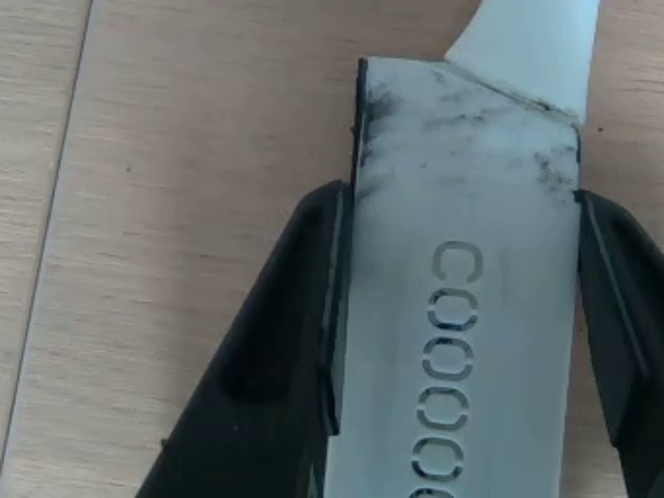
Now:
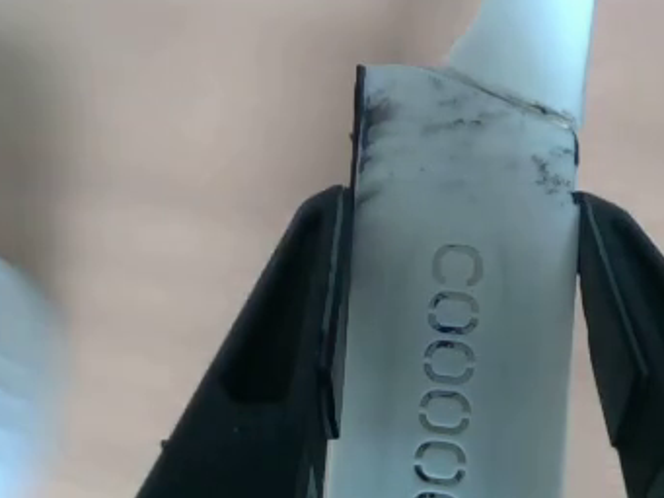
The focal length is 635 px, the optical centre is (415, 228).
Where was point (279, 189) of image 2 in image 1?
out of view
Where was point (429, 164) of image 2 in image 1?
moved
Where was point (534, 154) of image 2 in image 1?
moved
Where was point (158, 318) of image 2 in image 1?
out of view
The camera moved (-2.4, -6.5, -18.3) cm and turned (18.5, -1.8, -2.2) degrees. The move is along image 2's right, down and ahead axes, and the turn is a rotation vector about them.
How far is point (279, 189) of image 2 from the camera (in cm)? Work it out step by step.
In image 1: out of view, so can't triangulate
Depth by eye ≈ 38.3 cm
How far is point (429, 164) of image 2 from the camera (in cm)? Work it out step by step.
In image 1: it moved, so can't triangulate
Depth by eye ≈ 12.6 cm
